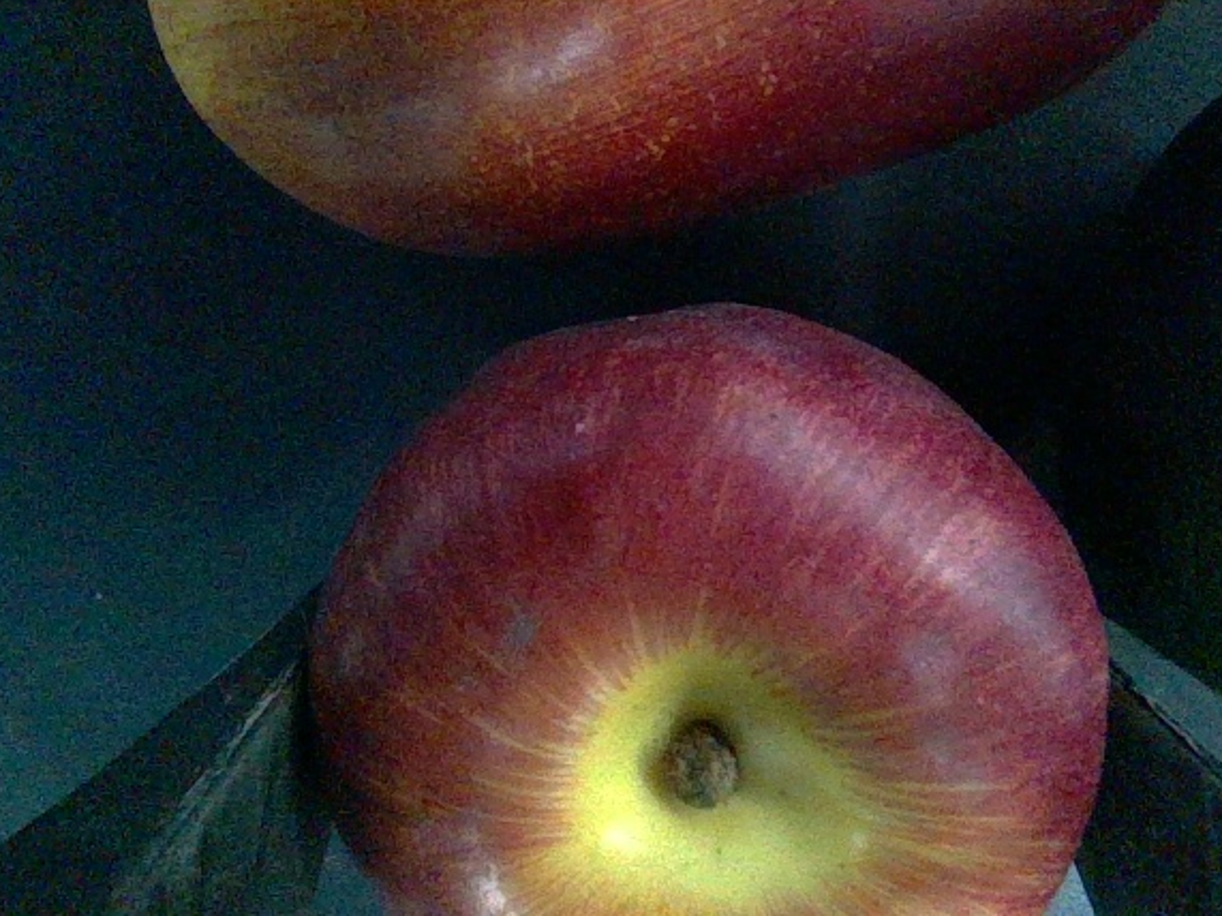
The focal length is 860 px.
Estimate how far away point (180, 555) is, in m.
0.143
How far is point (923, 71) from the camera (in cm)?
7.9
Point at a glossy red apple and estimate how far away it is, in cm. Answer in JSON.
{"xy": [700, 626], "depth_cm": 6.3}
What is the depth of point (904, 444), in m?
0.066
